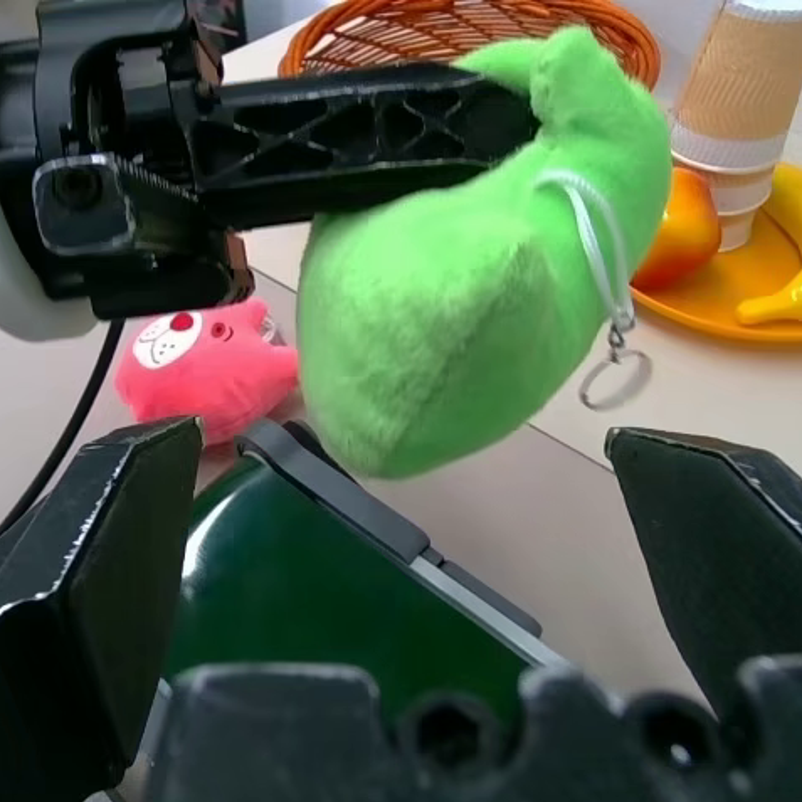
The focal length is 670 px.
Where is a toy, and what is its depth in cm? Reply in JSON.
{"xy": [471, 303], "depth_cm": 9.4}
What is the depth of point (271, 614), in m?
0.224
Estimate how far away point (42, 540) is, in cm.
6.3
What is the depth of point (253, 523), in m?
0.248
